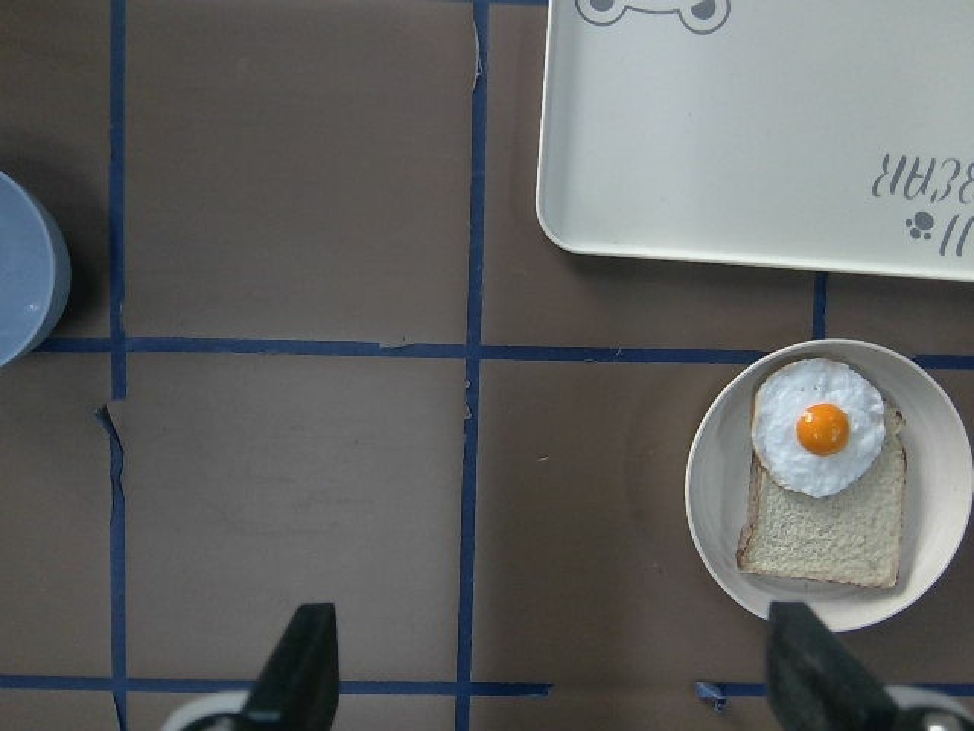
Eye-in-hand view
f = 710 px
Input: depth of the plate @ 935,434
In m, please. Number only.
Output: 0.476
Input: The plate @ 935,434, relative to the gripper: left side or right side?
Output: right
